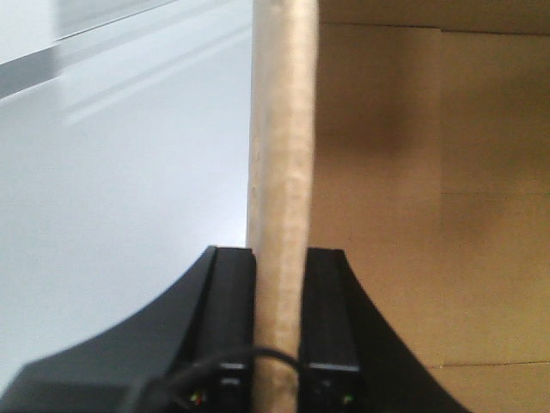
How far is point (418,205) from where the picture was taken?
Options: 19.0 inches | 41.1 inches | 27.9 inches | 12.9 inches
12.9 inches
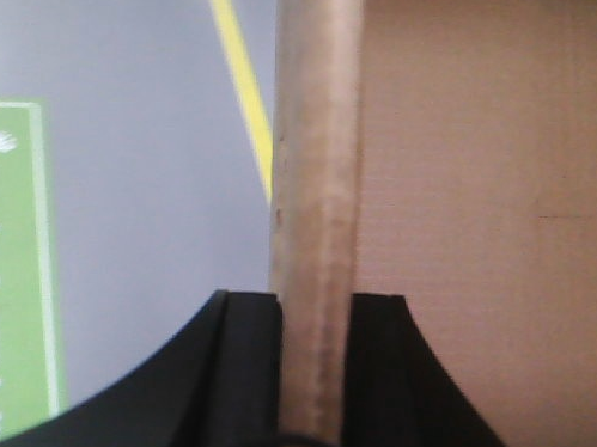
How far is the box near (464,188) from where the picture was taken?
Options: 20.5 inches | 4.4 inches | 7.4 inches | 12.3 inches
12.3 inches
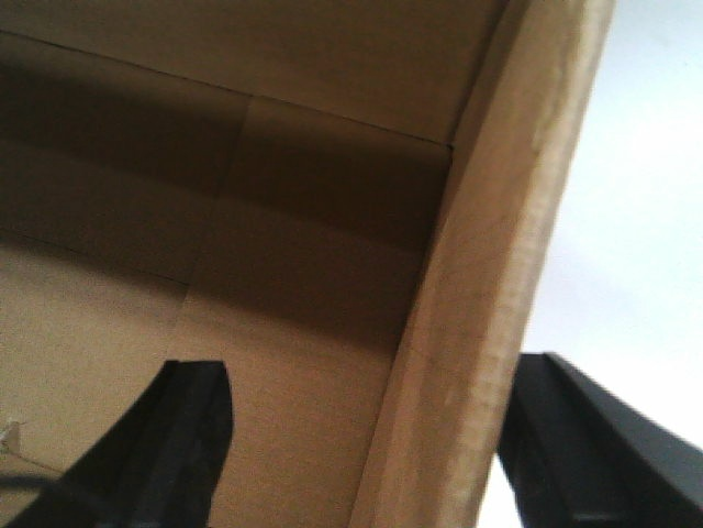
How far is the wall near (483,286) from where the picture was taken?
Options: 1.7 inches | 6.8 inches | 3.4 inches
3.4 inches
